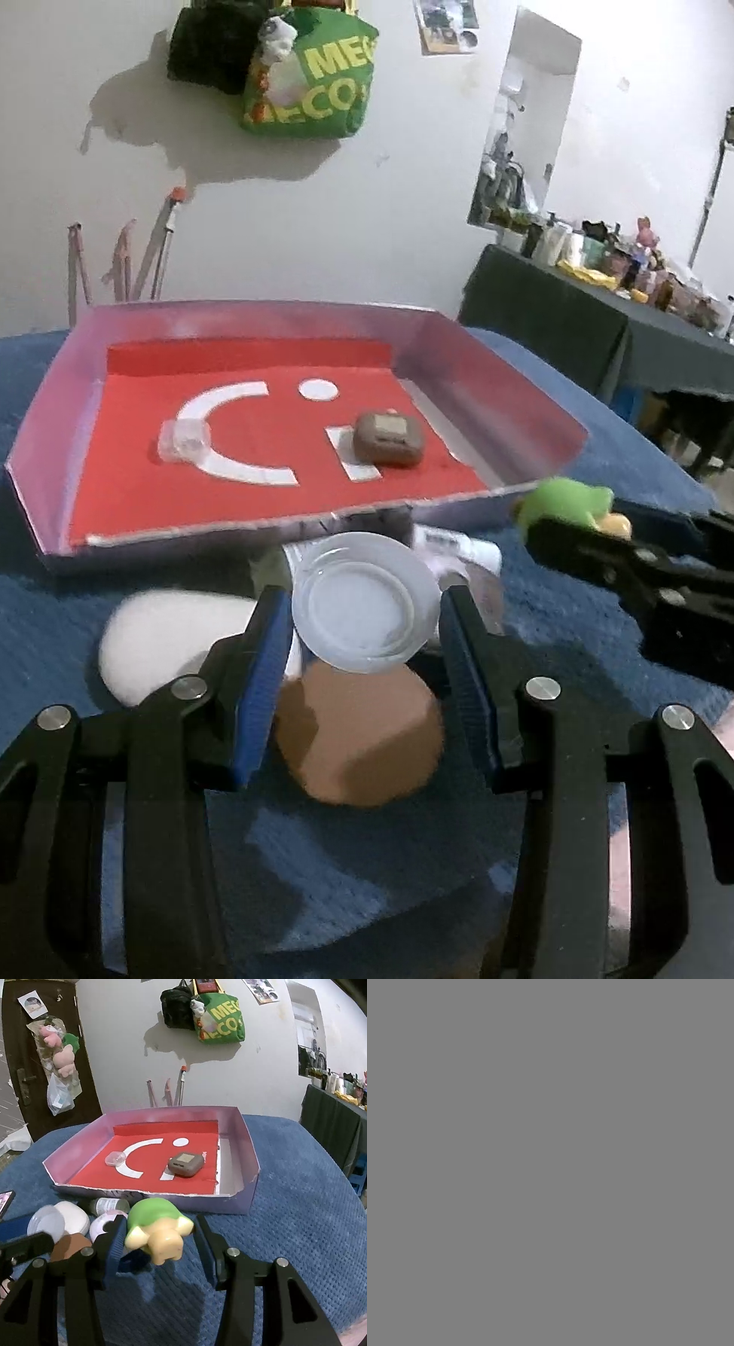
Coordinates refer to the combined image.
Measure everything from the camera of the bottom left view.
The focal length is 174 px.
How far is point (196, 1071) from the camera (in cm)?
110.3
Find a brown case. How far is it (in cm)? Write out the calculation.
Location: (185, 1164)
Edges: (168, 1162), (202, 1167)
Apparent size = √((202 - 168)² + (1167 - 1162)²) = 34 px
Actual size ≈ 5.3 cm
Depth = focal length × actual size / apparent size = 174 × 5.3 / 34 = 27.1 cm
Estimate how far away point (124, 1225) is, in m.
0.108
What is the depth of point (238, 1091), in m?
1.097
